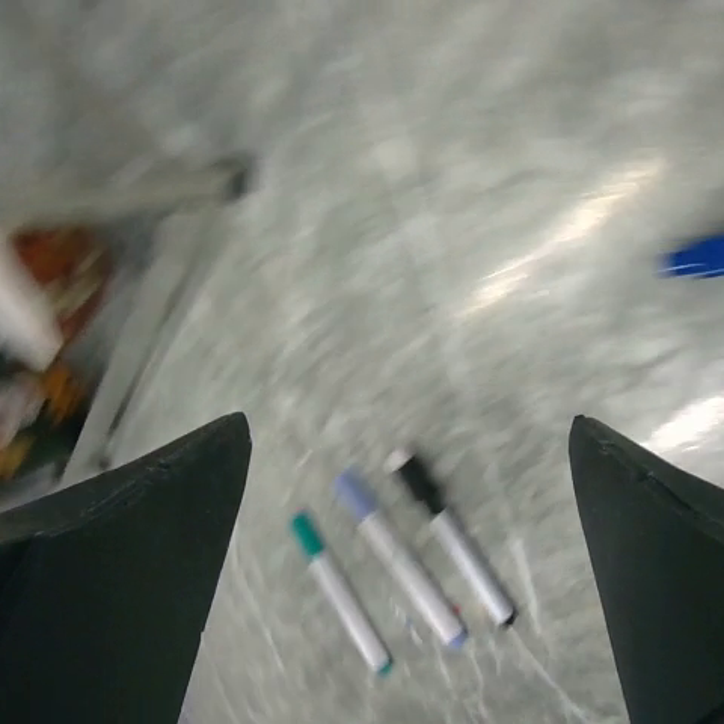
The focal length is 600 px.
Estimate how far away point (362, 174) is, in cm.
28.0
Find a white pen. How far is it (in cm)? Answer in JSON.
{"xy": [323, 569], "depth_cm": 40.1}
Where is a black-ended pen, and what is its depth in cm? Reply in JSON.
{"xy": [404, 463], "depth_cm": 31.4}
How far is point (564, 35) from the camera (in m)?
0.208
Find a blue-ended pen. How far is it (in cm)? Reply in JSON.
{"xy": [353, 493], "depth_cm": 35.3}
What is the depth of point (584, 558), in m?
0.280
